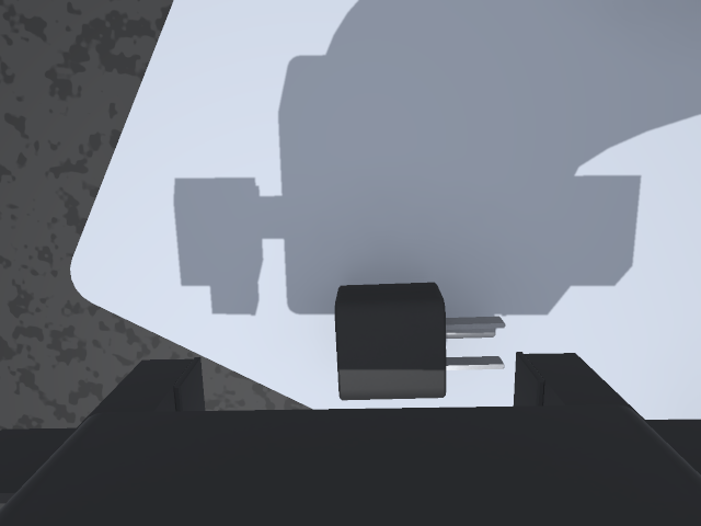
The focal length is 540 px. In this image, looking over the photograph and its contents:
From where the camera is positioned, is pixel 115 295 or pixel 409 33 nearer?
pixel 409 33

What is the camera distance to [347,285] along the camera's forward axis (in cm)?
17.3

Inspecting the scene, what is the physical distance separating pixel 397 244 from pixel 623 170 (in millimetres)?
73

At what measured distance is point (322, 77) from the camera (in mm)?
164

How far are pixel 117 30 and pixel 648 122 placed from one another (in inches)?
6.44

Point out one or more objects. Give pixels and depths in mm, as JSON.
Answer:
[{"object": "charger", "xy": [401, 341], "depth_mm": 154}]

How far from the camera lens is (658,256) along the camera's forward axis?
172mm

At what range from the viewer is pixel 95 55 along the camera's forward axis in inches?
6.59

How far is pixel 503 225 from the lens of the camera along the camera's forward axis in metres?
0.17

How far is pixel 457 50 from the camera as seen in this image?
161 mm

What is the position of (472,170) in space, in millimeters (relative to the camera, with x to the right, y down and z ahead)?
(38, -29, 169)

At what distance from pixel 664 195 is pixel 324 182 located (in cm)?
10.5

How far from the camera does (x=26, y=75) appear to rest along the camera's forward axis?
0.556 feet

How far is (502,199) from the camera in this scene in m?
0.17

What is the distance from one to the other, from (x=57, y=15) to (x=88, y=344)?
106 mm

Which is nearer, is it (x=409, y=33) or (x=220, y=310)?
(x=409, y=33)

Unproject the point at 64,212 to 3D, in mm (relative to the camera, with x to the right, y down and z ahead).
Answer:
(-94, -17, 179)
